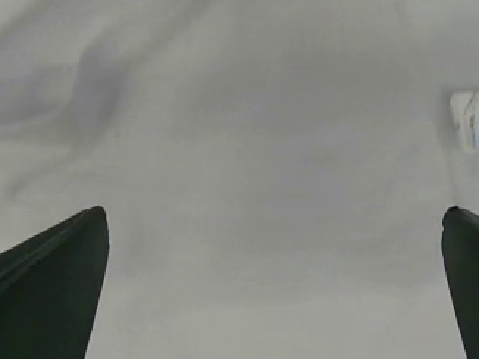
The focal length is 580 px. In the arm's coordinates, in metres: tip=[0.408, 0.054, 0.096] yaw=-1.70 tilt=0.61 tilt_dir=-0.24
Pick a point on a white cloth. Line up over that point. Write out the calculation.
White cloth: at (203, 69)
Going straight down, the gripper lands at: (259, 142)
Gap right in the image ≈ -0.021 m
Gap up in the image ≈ 0.029 m
Image right, in the arm's axes = (cos(yaw), sin(yaw)) = (cos(-1.70), sin(-1.70)) = (-0.129, -0.992)
Image up, in the arm's axes = (-sin(yaw), cos(yaw)) = (0.992, -0.129)
Move = gap right * image right + gap up * image up = -0.021 * (-0.129, -0.992) + 0.029 * (0.992, -0.129) = (0.031, 0.017) m
Target = tip + move = (0.408, 0.054) + (0.031, 0.017) = (0.439, 0.071) m
Length of the move = sqrt(0.031^2 + 0.017^2) = 0.035 m
Already lined up (within 0.02 m)? 0.035 >= 0.02, so no
